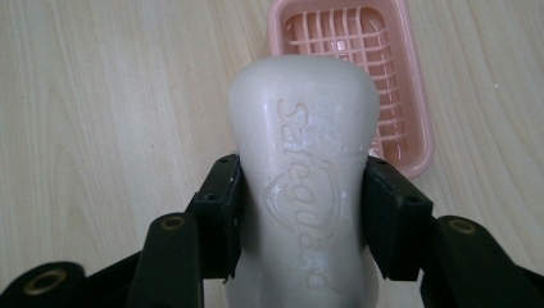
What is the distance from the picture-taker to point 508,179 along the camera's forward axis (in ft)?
0.602

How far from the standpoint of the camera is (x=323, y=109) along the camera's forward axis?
69mm

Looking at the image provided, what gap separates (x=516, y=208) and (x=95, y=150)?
280 millimetres

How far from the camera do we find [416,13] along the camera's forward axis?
0.197 m

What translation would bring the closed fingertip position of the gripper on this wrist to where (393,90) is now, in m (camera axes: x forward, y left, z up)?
(0.056, -0.065, 0.047)

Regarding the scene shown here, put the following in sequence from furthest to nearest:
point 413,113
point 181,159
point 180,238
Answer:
point 181,159
point 413,113
point 180,238

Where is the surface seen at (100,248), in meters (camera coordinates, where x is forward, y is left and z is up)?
(0.176, 0.109, -0.060)

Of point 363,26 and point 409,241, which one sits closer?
point 409,241

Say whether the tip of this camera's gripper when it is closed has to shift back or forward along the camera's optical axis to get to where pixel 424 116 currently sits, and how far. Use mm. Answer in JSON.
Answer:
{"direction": "forward", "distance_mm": 42}

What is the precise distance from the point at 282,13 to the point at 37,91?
0.172m

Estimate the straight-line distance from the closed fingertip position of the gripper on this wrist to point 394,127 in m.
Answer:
0.090

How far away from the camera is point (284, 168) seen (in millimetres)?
69

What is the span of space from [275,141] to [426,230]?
42 millimetres

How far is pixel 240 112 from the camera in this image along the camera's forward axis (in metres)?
0.075

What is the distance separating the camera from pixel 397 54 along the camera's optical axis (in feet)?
0.542

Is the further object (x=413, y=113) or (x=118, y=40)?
(x=118, y=40)

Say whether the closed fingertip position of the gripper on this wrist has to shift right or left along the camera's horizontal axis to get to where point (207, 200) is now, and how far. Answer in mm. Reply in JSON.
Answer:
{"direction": "left", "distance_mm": 24}

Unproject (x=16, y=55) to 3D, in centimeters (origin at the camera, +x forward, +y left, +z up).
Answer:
(19.1, 17.5, 6.8)

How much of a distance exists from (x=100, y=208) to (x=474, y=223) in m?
0.196

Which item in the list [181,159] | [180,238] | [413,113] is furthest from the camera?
[181,159]

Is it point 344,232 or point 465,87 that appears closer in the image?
point 344,232

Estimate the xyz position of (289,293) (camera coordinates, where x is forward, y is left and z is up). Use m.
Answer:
(0.068, -0.005, -0.034)

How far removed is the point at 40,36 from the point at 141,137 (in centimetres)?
10.3

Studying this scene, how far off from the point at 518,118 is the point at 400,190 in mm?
185

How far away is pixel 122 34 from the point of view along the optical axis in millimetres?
194

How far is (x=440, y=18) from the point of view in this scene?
0.644 feet

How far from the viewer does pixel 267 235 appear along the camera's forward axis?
0.229ft
